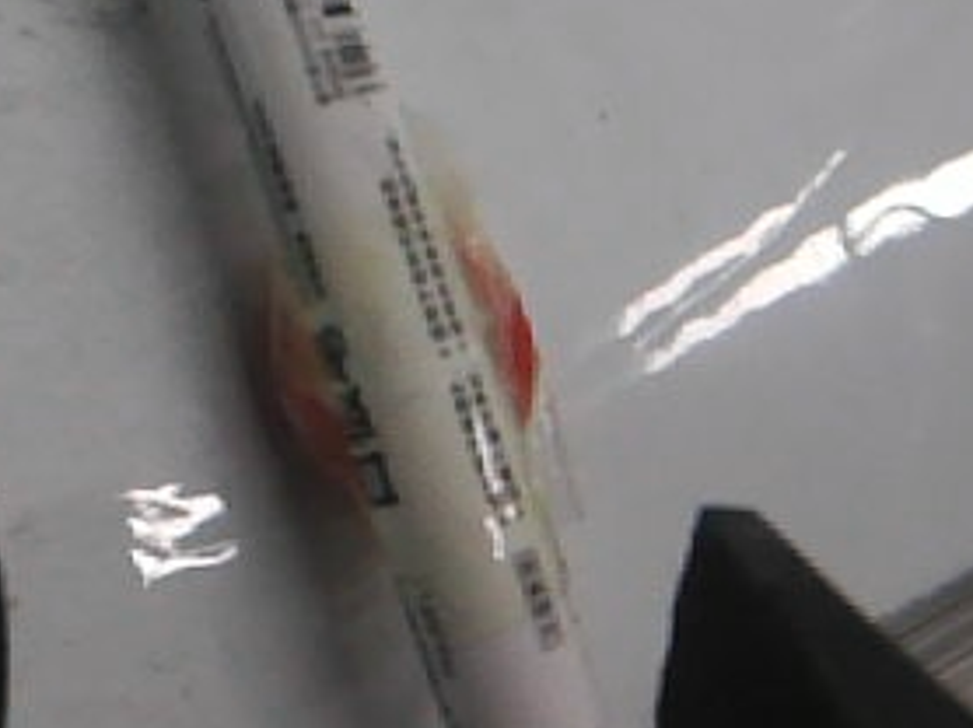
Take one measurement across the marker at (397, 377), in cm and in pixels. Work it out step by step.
True size ≈ 1.7 cm
Opposite edges: (335, 402), (488, 342)
Size in the image = sqrt((488 - 335)^2 + (402 - 342)^2) = 164 px
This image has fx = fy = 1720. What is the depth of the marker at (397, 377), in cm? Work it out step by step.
Depth = focal length * true size / size in the image = 1720 * 1.7 / 164 = 17.8 cm
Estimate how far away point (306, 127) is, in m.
0.17
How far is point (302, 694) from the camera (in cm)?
18.4
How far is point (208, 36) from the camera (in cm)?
19.3
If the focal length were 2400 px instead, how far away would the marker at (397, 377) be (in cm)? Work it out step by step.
Depth = focal length * true size / size in the image = 2400 * 1.7 / 164 = 24.9 cm
